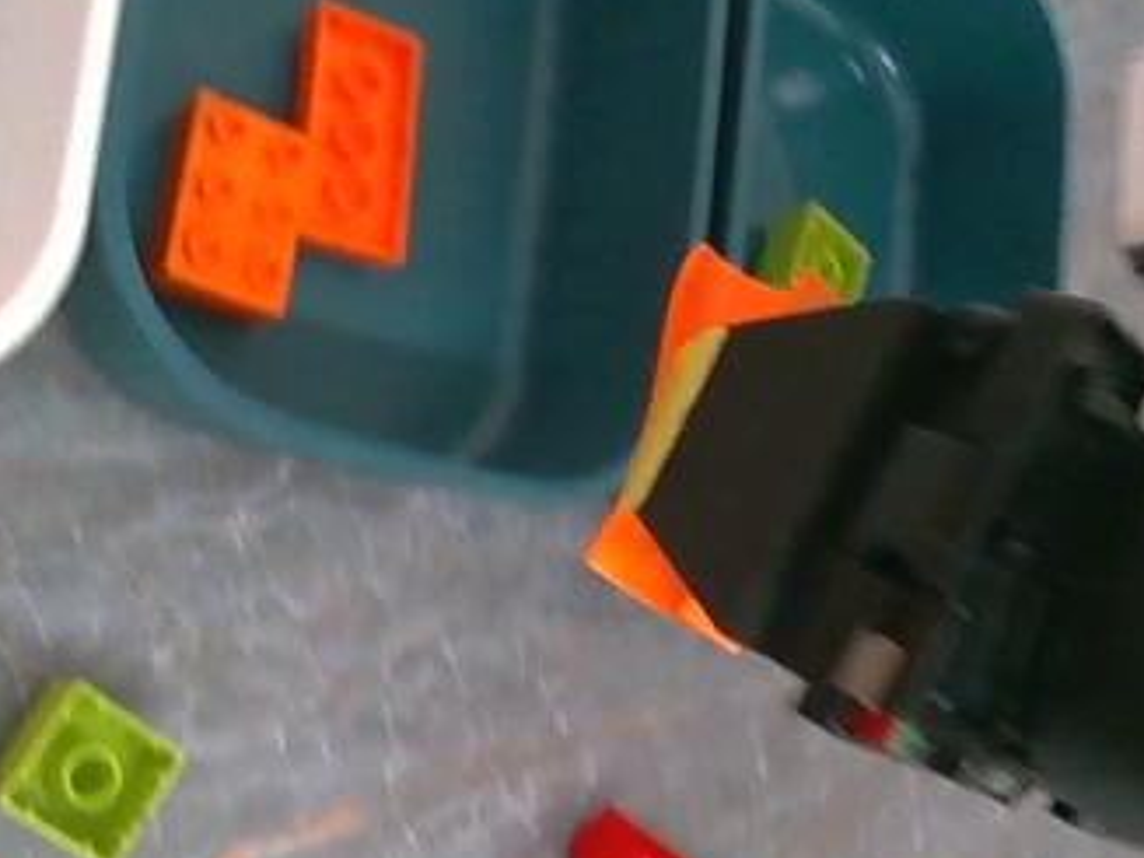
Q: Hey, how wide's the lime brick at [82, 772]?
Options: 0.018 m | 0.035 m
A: 0.035 m
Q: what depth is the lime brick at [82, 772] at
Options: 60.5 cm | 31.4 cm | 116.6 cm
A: 31.4 cm
